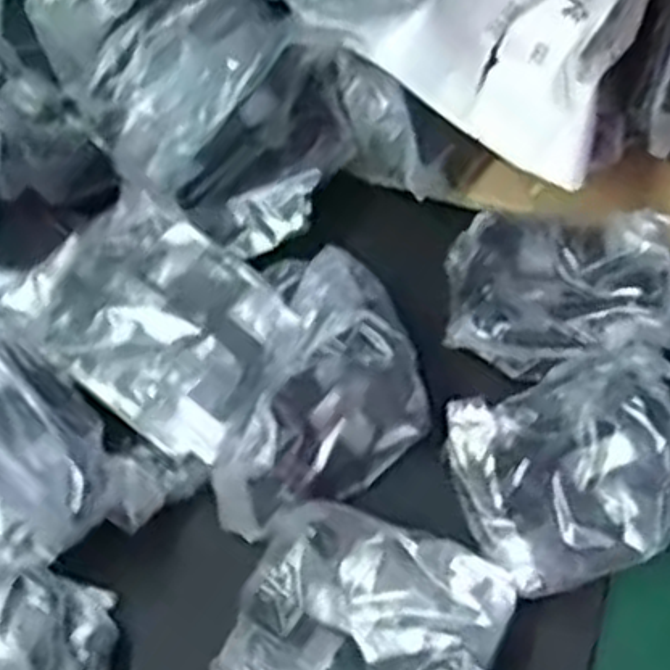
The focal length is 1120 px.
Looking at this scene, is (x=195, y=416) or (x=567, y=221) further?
(x=567, y=221)

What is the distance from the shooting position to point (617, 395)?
33.2cm

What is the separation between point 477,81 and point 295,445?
0.414ft

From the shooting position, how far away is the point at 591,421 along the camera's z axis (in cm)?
33.8

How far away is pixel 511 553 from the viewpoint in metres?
0.323

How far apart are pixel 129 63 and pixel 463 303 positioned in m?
0.125

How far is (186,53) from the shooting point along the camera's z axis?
35.2 cm

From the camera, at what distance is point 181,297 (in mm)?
325

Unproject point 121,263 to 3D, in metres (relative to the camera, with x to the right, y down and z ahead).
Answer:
(-0.062, -0.021, 0.332)

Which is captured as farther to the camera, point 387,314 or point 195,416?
point 387,314

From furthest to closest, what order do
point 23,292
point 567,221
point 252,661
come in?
point 567,221
point 23,292
point 252,661

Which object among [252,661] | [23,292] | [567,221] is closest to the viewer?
[252,661]

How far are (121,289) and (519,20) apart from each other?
0.145 meters

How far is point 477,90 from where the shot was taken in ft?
1.145

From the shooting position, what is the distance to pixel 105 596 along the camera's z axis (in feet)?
1.112

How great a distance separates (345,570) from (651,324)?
12.2 centimetres

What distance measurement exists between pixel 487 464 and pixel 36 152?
171 mm

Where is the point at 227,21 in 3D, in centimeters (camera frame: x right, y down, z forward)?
(-3.3, -9.9, 35.7)

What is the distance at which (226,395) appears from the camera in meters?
0.317

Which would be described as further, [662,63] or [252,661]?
[662,63]

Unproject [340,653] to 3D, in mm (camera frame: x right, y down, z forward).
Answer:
(2, 91, 318)

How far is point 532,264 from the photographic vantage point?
14.36 inches

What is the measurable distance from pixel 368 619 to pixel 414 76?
0.162 m
